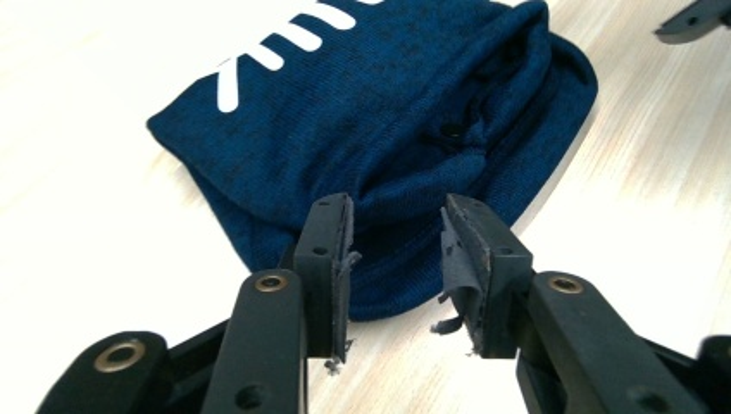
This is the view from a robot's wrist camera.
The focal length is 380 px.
Question: Find the garment. Give the pixel, then the depth in centimeters.
Answer: x=406, y=130, 16.9 centimetres

